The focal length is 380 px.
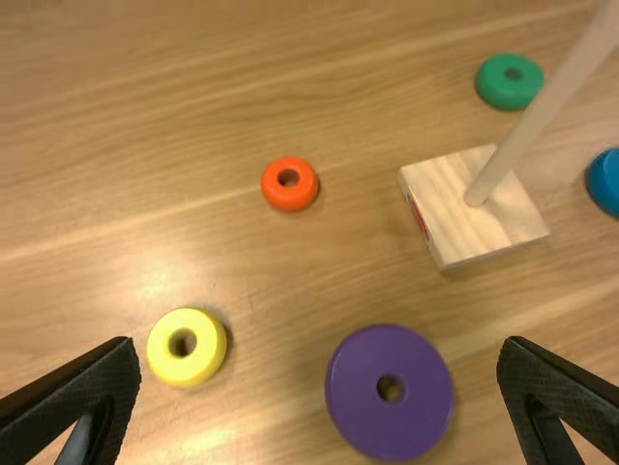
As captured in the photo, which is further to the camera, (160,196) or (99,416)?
(160,196)

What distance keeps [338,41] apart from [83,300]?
32.6cm

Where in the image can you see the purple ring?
(359,388)

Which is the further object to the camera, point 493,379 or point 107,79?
point 107,79

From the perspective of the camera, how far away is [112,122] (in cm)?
33.3

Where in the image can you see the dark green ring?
(495, 89)

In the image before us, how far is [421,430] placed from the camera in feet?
0.70

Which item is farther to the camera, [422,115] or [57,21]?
[57,21]

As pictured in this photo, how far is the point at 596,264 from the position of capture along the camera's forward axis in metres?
0.28

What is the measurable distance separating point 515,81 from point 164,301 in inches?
13.48

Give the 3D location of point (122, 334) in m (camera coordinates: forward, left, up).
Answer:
(0.254, 0.129, -0.070)

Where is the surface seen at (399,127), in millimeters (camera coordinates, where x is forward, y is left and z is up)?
(332, -76, 91)

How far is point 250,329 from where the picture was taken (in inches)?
10.08

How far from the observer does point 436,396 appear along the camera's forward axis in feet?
0.72

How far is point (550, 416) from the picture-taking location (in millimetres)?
65

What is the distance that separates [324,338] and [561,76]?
0.643ft

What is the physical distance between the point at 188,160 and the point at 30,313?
15.8cm

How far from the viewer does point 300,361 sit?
0.25 metres

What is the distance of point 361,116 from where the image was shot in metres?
0.34
